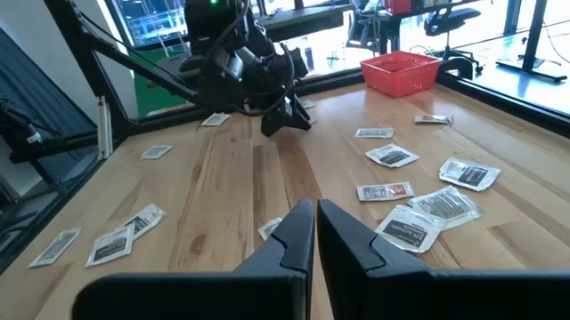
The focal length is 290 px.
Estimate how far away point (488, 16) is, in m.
3.368
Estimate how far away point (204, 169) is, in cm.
48.1
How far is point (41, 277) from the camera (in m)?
0.326
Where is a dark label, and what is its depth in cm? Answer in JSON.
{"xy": [401, 230], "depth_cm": 28.3}
